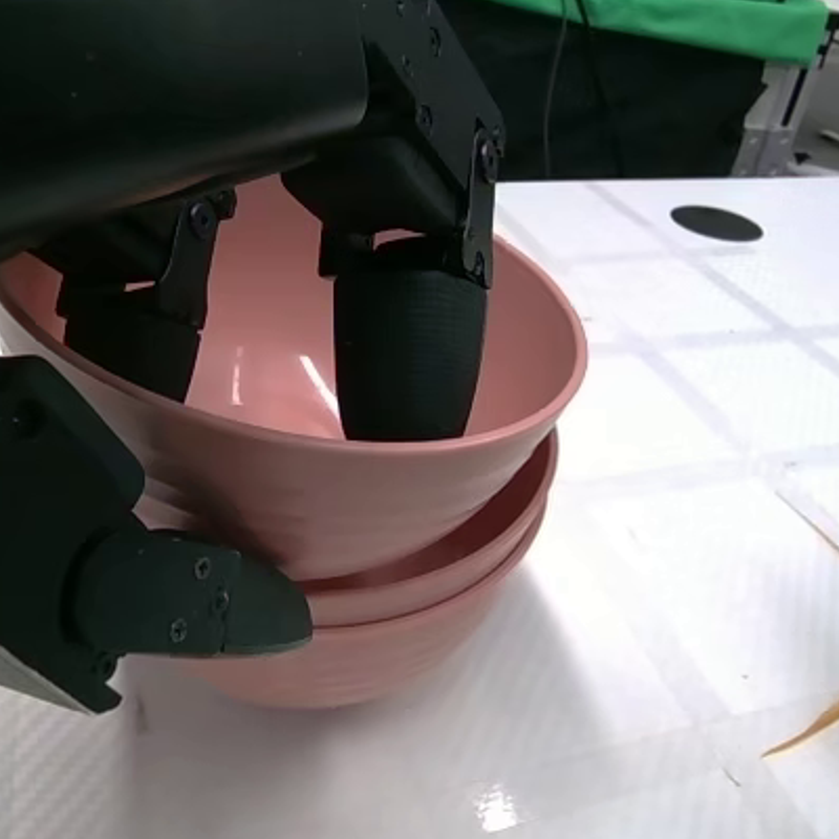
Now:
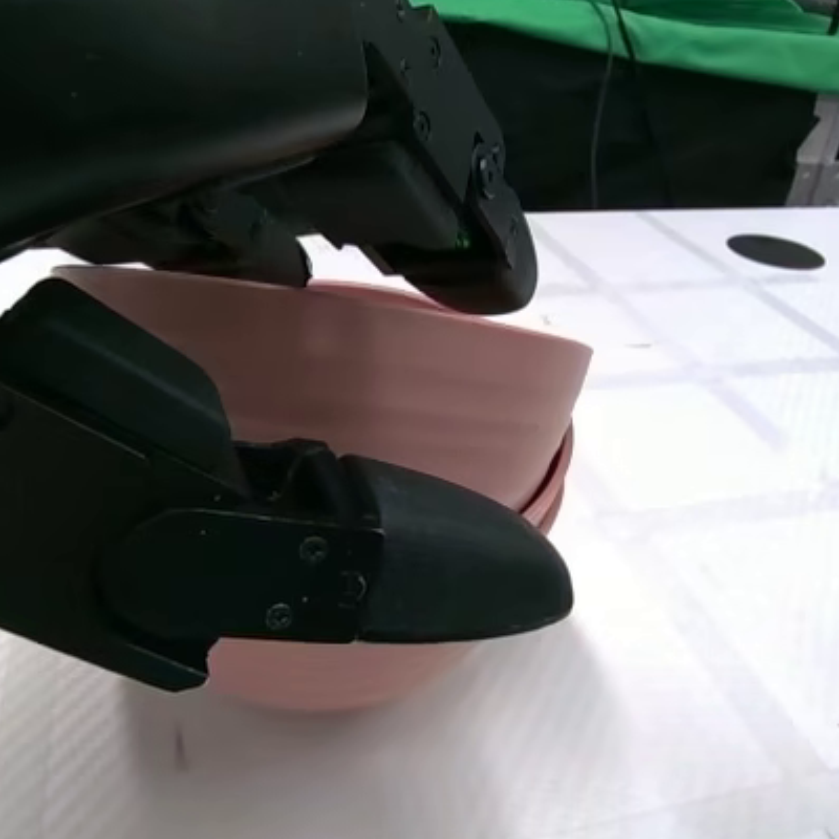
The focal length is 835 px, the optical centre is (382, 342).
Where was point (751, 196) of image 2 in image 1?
[699, 162]
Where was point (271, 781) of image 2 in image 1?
[227, 739]
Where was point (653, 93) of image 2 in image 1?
[606, 58]
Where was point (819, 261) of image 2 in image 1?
[757, 232]
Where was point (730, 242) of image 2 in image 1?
[674, 213]
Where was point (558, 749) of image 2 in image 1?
[491, 704]
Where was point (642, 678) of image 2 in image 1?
[570, 637]
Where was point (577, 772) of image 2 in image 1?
[508, 725]
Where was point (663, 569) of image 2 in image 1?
[594, 535]
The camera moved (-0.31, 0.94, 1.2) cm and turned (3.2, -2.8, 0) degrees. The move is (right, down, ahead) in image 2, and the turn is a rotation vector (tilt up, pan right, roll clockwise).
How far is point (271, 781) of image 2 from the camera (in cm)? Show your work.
Match in image 1: (227, 739)
Lens distortion: small
With the camera's turn undone = (227, 739) rotated by (-3.2, 2.8, 0) degrees = (265, 794)
Disparity in y = 794 - 781 = 13 px
Pixels from centre = 794 - 342 = 452 px
Depth = (focal length * move down - pixels from centre * move ahead) / disparity = (835 * 0.94 - 452 * 1.2) / 13 = (784.9 - 542.4) / 13 = 242.5 / 13 = 18.7 cm
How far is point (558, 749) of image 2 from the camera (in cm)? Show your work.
Match in image 1: (491, 704)
Lens distortion: small
With the camera's turn undone = (491, 704) rotated by (-3.2, 2.8, 0) degrees = (536, 764)
Disparity in x = 536 - 558 = -22 px
Pixels from centre = 536 - 382 = 154 px
Depth = (focal length * move right - pixels from centre * move ahead) / disparity = (835 * (-0.31) - 154 * 1.2) / (-22) = (-258.85 - 184.8) / (-22) = -443.65 / (-22) = 20.2 cm
